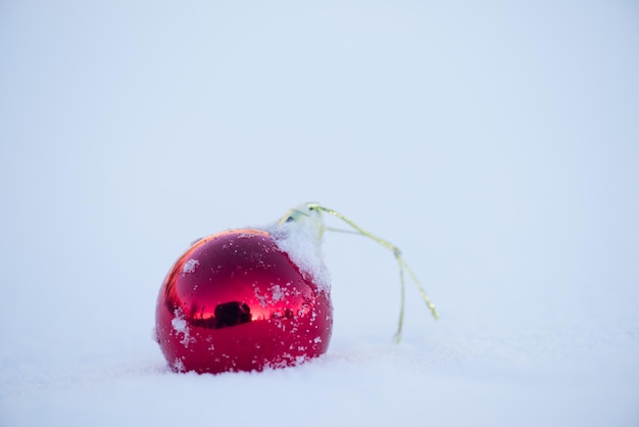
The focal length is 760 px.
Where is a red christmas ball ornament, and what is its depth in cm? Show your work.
Location: (255, 297)
Endpoints: (155, 336), (390, 244)
Span in pixels = sqrt((390 - 155)**2 + (336 - 244)**2) = 252 px
True span ~ 8.5 cm
Distance = focal length * true span / span in pixels = 760 * 8.5 / 252 = 25.6 cm
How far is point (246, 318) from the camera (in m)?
0.248
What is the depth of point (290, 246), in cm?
27.0
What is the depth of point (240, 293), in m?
0.250
